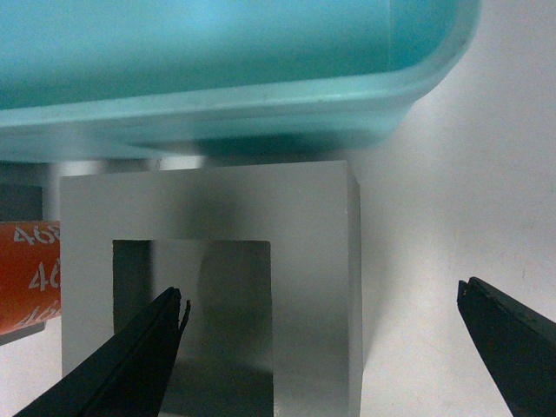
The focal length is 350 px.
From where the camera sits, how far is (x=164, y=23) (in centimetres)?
19.1

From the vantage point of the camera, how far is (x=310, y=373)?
8.9 centimetres

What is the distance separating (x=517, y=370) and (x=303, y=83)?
0.267 feet

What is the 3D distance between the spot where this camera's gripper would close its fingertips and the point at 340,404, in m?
0.030

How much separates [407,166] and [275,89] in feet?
0.341

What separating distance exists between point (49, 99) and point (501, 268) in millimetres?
265

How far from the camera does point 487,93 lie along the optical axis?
0.151 m

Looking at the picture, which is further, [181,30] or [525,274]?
[181,30]

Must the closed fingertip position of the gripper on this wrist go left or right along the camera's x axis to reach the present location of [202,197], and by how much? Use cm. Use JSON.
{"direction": "left", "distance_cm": 3.0}

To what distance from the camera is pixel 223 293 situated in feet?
0.364

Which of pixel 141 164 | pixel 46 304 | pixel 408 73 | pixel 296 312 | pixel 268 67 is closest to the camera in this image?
pixel 408 73

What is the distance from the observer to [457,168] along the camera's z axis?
15.4cm

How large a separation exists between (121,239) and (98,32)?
0.528ft

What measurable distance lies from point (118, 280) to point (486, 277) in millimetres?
148

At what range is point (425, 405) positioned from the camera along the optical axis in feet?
0.518

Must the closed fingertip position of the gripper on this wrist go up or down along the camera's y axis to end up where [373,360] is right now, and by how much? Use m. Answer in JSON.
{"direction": "down", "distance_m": 0.048}

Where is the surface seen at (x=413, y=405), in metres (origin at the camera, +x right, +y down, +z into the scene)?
(0.062, 0.090, 0.159)

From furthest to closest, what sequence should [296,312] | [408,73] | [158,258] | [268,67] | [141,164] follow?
[141,164] → [268,67] → [158,258] → [296,312] → [408,73]

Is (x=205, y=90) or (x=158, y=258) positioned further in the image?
(x=158, y=258)

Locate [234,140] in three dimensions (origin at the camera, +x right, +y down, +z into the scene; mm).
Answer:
(-16, -27, 128)

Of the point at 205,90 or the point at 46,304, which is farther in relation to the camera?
the point at 46,304

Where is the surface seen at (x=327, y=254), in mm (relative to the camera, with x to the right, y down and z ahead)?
(12, 11, 90)

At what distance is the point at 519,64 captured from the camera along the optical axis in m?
0.148

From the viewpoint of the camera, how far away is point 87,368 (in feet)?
0.223

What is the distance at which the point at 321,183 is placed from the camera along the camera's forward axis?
3.57 inches

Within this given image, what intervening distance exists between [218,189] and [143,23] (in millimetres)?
152

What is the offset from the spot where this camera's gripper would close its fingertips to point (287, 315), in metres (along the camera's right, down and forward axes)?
(-0.006, 0.005, -0.010)
